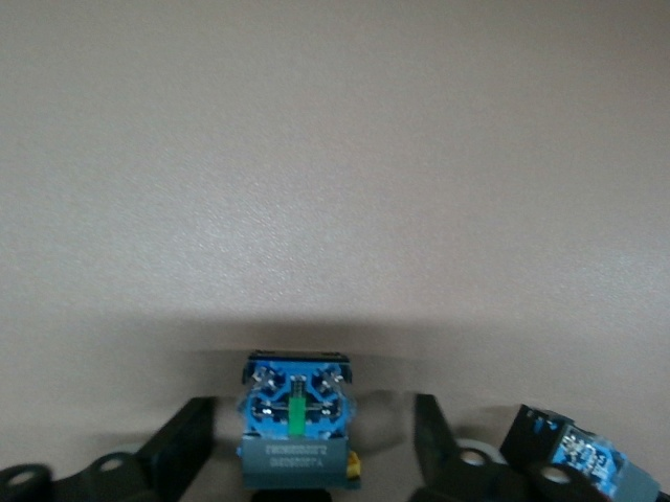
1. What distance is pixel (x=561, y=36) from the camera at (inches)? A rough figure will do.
The depth is 7 in.
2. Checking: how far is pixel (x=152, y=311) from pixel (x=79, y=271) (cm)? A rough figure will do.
Looks like 3 cm.
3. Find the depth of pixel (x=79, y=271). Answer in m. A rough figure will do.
Approximately 0.15 m.
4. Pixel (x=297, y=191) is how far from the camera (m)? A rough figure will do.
That's 0.16 m.
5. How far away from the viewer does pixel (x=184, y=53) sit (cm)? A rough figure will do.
It's about 16 cm away.
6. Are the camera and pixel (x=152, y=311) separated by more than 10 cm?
Yes
